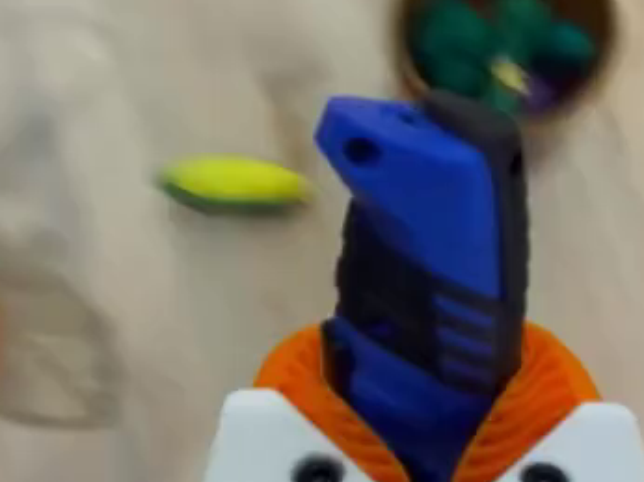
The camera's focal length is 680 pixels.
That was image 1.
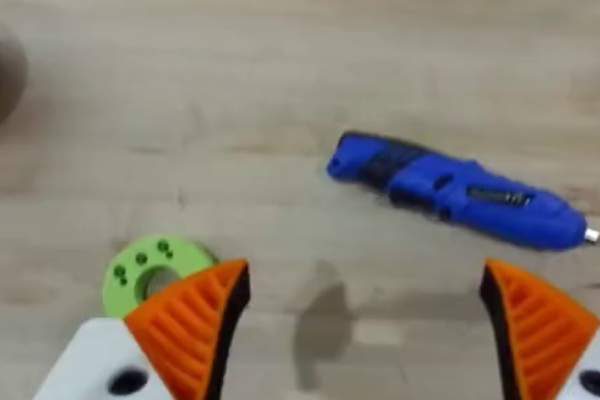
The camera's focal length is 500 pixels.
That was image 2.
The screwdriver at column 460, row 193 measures 5.0 centimeters across.
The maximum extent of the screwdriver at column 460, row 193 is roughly 23.0 centimeters.
